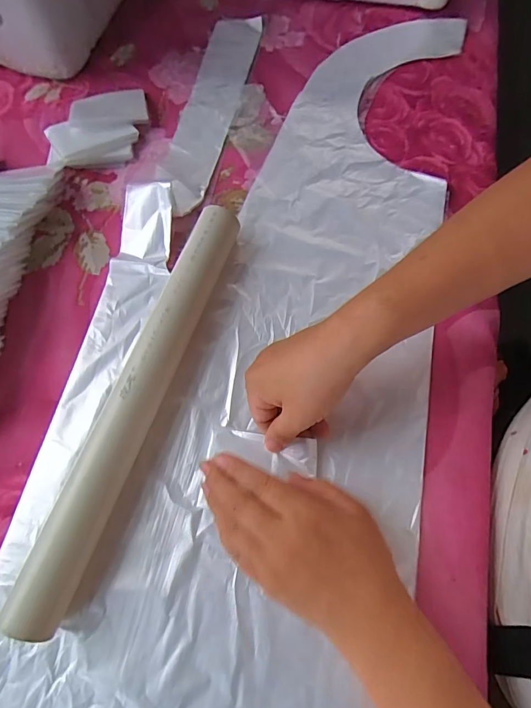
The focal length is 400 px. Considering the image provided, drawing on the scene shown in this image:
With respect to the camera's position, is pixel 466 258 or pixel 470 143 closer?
pixel 466 258

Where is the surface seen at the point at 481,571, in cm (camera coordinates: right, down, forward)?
(15.7, 15.8, 29.3)

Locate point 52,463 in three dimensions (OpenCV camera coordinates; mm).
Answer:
(-176, 90, 329)

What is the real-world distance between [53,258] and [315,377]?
11.76 inches

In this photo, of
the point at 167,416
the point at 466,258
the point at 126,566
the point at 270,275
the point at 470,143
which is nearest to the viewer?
the point at 466,258

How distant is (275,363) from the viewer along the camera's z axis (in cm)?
28.2

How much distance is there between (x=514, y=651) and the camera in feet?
0.937

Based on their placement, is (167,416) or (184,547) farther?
(167,416)

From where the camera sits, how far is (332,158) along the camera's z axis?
0.430m

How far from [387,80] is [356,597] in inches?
20.41

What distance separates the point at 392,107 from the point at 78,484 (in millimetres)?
487

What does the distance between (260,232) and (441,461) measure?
0.864 ft

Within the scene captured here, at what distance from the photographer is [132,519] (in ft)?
1.010

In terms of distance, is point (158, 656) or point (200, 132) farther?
point (200, 132)

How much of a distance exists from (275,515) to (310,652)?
0.114 meters

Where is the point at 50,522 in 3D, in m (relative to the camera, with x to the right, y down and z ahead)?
(-0.150, 0.118, 0.277)

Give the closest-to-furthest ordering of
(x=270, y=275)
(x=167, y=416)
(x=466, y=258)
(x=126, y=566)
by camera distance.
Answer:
(x=466, y=258) < (x=126, y=566) < (x=167, y=416) < (x=270, y=275)

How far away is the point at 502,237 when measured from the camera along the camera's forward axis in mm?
254

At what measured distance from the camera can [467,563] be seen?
0.966ft

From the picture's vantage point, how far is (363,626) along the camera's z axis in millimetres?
228

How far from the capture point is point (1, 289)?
1.200 feet

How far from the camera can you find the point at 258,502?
0.846 ft

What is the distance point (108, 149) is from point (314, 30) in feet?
0.971
